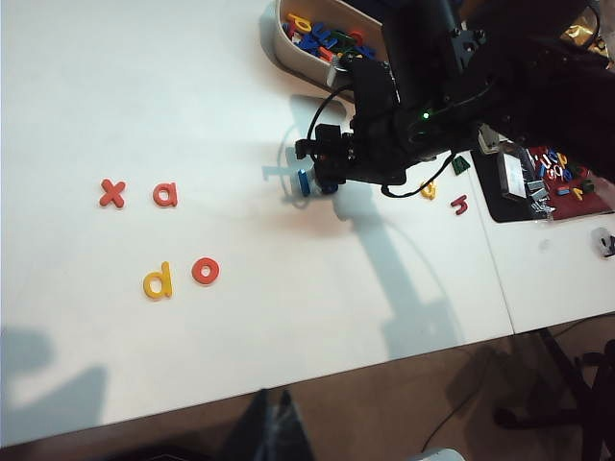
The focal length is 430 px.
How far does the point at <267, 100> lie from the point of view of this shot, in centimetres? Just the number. 52.0
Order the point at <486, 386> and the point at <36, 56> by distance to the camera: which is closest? point at <36, 56>
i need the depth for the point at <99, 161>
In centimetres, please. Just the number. 40.4
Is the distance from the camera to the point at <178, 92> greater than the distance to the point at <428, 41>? yes
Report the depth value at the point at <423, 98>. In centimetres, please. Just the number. 33.5
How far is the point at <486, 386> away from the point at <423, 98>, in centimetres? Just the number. 150.8
